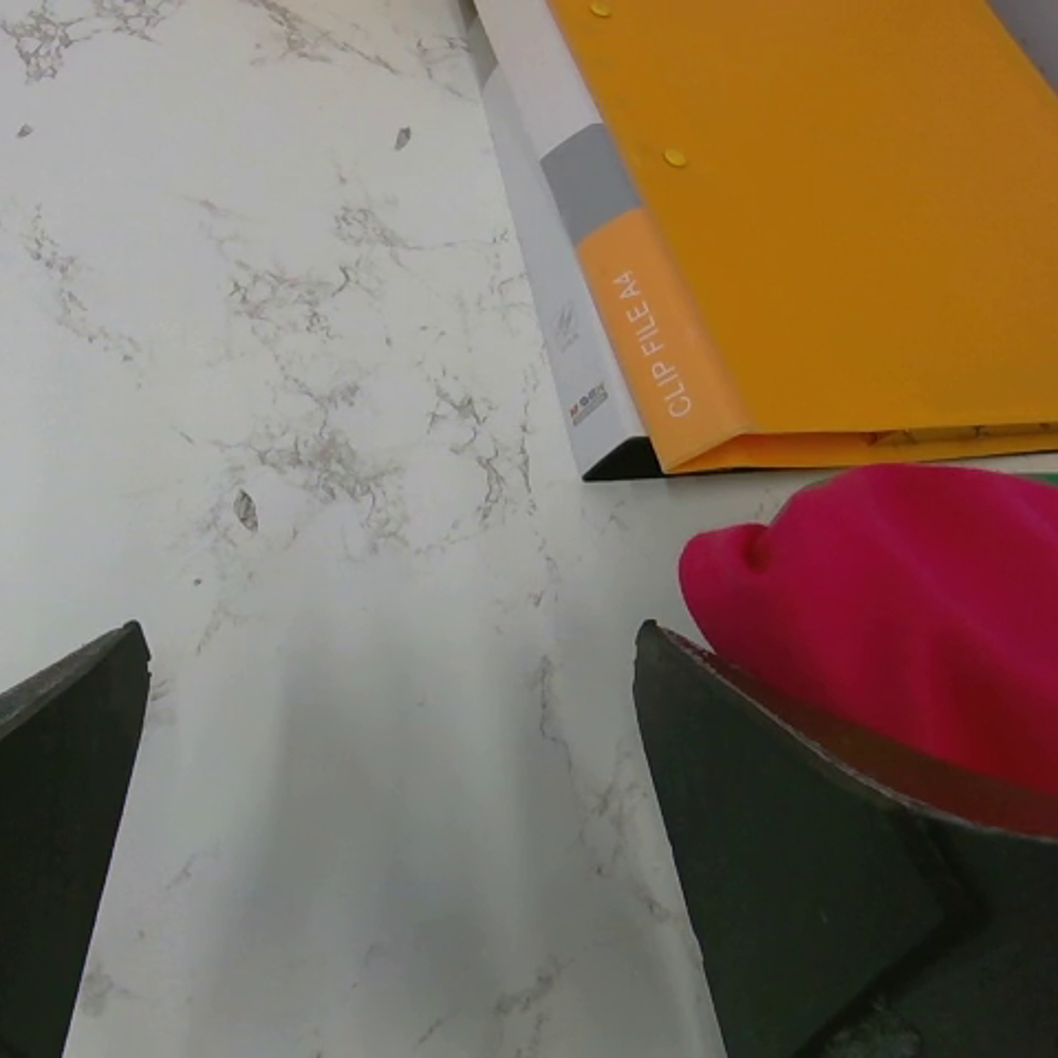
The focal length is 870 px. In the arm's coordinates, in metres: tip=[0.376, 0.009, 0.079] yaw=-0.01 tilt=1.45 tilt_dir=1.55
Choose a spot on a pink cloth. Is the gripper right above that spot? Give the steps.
Pink cloth: pixel (924, 607)
Spot straight below the gripper: (381, 772)
Offset right in the picture ≈ 0.077 m
Offset up in the picture ≈ -0.006 m (as if seen from straight overhead; perspective puts the point's pixel above the landing spot)
Picture right, in the arm's axes = (cos(yaw), sin(yaw)) = (cos(-0.01), sin(-0.01)) = (1.000, -0.010)
Picture up, in the arm's axes = (-sin(yaw), cos(yaw)) = (0.010, 1.000)
Move = offset right × picture right + offset up × picture up = 0.077 × (1.000, -0.010) + (-0.006) × (0.010, 1.000) = (0.077, -0.007) m
Goal = tip + move = (0.376, 0.009) + (0.077, -0.007) = (0.453, 0.002) m
Length of the move = √(0.077² + (-0.007)²) = 0.077 m
Lined up (within 0.02 m)? 0.077 ≥ 0.02, so no
